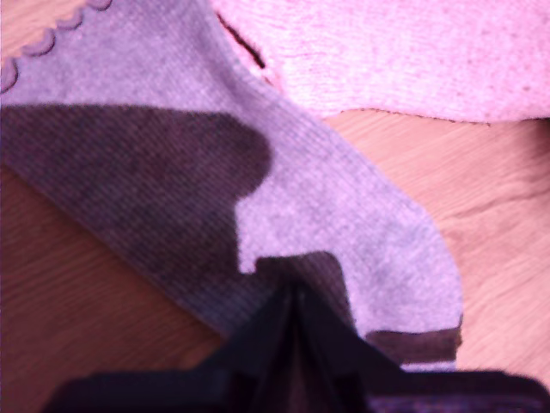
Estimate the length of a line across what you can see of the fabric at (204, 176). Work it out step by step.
Real size ≈ 14.4 cm
Endpoints: (56, 33), (367, 333)
Apparent size = √((367 − 56)² + (333 − 33)²) = 432 px
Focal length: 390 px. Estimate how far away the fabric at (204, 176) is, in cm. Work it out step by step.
Depth = focal length × real size / apparent size = 390 × 14.4 / 432 = 13.0 cm
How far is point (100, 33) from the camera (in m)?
0.129
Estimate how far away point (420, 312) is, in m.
0.136
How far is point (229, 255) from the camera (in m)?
0.127
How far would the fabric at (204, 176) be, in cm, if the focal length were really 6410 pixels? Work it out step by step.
Depth = focal length × real size / apparent size = 6410 × 14.4 / 432 = 213.7 cm
